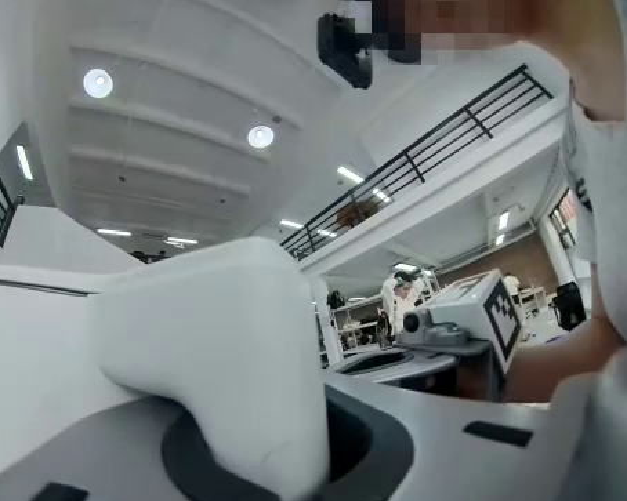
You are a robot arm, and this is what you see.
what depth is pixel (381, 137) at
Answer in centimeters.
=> Roughly 386 cm.
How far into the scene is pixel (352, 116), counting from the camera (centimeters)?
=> Roughly 418 cm.
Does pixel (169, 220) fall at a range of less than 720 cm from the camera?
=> Yes.
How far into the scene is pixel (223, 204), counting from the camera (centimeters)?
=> Roughly 567 cm.
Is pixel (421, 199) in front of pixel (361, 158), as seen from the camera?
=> Yes.
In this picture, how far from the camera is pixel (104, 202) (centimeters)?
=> Roughly 391 cm.
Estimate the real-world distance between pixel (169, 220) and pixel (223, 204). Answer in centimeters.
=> Roughly 175 cm.
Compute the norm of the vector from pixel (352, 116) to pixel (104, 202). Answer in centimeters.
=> Roughly 655 cm.
